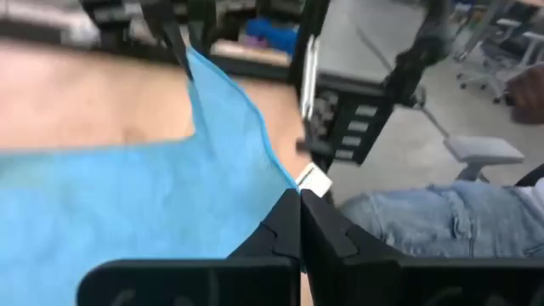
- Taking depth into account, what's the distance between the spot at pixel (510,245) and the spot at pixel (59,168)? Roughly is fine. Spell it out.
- sixty centimetres
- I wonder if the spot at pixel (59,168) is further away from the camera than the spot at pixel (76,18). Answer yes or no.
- no
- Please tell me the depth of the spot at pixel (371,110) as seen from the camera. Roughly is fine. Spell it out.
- sixty centimetres
